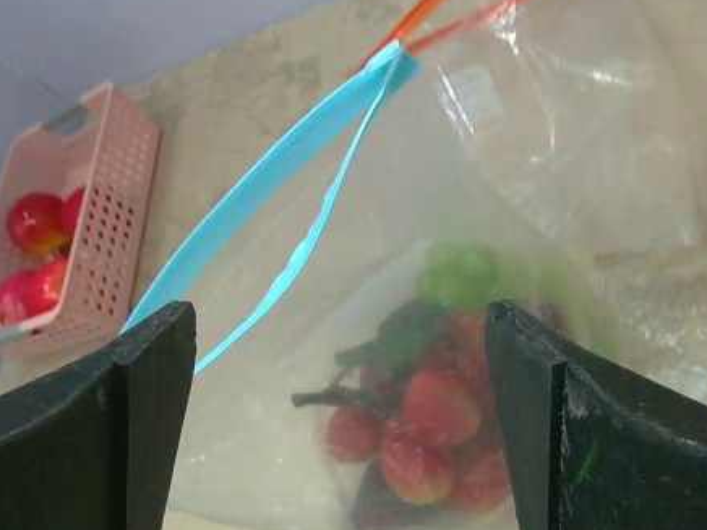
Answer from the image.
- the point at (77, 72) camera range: 87.2 centimeters
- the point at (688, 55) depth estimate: 42.2 centimeters
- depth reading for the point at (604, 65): 45.6 centimeters
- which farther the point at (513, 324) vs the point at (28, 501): The point at (513, 324)
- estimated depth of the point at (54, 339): 66.4 centimeters
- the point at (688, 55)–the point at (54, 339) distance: 63.0 centimeters
